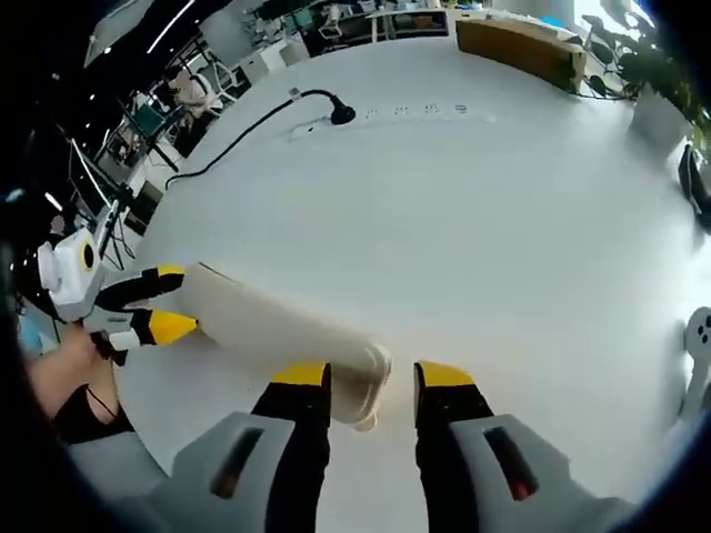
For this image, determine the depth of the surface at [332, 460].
0.13 m
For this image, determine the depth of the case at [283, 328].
0.15 m
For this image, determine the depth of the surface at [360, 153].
0.26 m
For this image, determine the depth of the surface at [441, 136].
0.24 m
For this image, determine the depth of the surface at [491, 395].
0.12 m
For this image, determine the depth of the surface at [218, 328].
0.17 m
